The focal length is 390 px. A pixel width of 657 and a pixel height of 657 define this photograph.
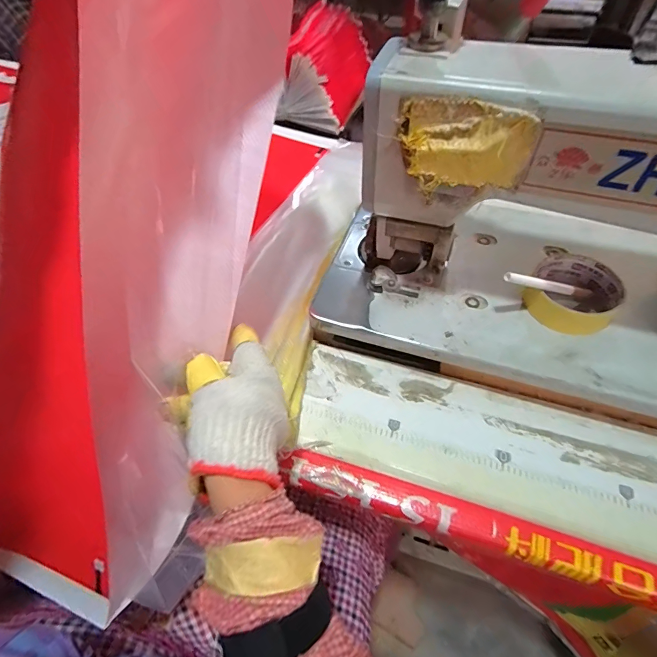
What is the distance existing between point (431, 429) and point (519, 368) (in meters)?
0.098

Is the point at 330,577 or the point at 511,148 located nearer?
the point at 511,148

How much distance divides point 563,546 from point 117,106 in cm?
44.9

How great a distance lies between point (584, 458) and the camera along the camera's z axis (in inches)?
13.94

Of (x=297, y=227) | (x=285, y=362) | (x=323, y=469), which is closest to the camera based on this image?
(x=323, y=469)

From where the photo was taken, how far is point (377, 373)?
412 mm

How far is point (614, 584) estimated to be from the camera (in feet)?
0.982

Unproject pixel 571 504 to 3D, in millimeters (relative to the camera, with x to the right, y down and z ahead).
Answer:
(204, 148, 329)

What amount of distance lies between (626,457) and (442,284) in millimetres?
228

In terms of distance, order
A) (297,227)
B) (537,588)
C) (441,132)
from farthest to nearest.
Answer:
(537,588) > (297,227) > (441,132)

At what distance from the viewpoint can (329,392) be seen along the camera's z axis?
0.401 meters

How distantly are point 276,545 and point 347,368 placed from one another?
0.701 ft

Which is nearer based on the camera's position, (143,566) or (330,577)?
(143,566)

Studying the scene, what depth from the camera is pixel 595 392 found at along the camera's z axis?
338mm

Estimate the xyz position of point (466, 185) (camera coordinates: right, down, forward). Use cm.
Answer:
(10.2, -10.5, 28.8)

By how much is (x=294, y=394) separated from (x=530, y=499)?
0.742 ft

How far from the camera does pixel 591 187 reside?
0.273 m

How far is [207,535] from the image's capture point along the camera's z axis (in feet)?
0.760

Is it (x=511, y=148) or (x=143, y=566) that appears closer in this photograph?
(x=511, y=148)

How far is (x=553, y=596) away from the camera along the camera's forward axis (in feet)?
1.816

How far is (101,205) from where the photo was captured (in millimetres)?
265

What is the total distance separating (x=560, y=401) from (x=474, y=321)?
4.57 inches

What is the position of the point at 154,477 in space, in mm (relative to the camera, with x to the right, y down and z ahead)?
(-137, 117, 308)
